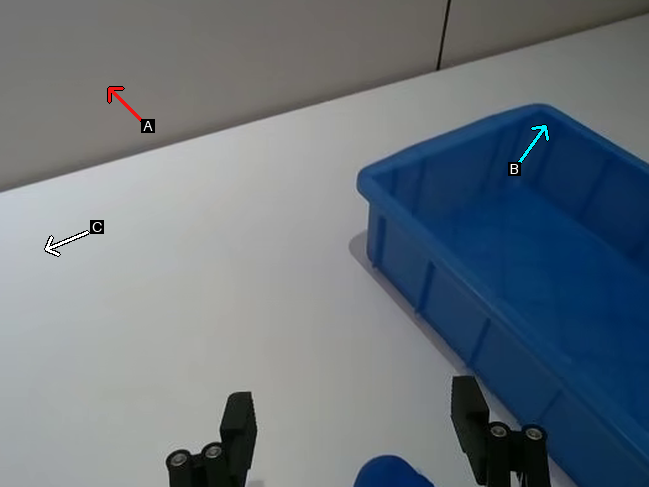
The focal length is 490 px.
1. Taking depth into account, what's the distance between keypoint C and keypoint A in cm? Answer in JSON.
{"result_cm": 13.9}
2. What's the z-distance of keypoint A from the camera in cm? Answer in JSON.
{"result_cm": 38.5}
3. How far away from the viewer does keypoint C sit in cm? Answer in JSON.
{"result_cm": 33.0}
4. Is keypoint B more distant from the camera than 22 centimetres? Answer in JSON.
{"result": true}
